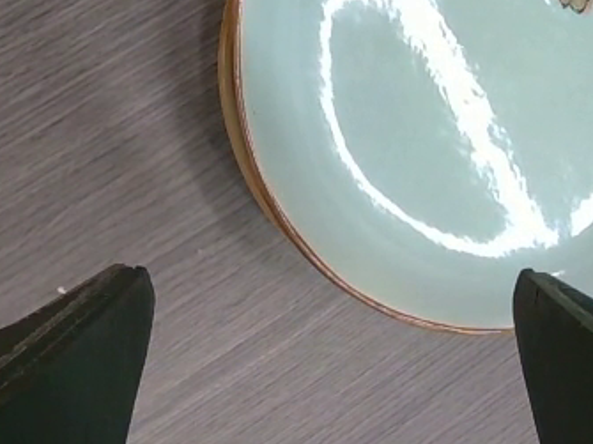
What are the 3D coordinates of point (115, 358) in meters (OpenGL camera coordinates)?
(-0.032, -0.024, -0.128)

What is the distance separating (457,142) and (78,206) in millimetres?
135

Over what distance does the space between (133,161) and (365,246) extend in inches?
3.40

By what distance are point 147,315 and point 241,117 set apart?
0.291 feet

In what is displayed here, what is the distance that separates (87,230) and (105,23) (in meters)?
0.07

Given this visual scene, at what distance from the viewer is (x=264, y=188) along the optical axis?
0.23m

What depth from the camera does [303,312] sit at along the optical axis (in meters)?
0.27

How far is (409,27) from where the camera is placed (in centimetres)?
23.5

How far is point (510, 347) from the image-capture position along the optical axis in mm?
301

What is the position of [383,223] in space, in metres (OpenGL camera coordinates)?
(0.030, 0.000, -0.237)

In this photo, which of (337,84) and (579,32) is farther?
(579,32)

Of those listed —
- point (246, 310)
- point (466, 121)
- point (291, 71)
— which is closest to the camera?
point (291, 71)

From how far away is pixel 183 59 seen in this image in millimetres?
244

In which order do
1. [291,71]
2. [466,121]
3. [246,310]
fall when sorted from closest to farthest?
[291,71], [466,121], [246,310]

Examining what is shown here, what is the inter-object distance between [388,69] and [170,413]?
0.498 ft

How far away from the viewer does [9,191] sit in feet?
0.79

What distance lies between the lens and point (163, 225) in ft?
0.84

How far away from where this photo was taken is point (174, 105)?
246 millimetres

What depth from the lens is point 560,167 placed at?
0.26 meters

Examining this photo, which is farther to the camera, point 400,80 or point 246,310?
point 246,310

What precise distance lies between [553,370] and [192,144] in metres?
0.16

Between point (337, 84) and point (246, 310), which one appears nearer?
point (337, 84)

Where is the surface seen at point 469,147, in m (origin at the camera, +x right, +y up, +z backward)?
(0.063, 0.027, -0.249)
